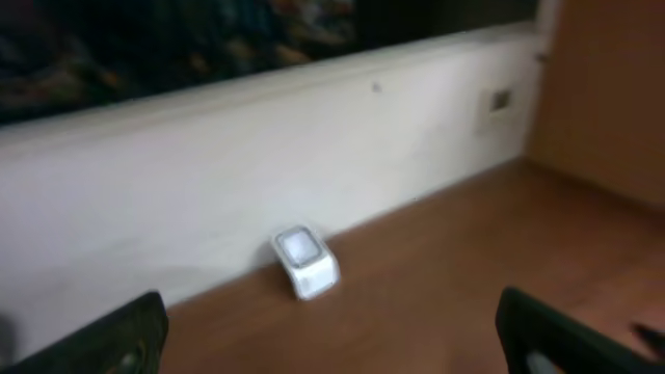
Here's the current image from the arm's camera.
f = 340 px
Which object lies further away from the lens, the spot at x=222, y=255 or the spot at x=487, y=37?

The spot at x=487, y=37

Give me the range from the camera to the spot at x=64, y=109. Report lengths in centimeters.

48.5 cm

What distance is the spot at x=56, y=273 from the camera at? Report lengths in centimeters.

54.4 cm

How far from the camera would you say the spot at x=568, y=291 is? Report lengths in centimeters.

63.4 cm

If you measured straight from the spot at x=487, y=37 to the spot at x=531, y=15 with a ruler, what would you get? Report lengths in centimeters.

17.4 cm

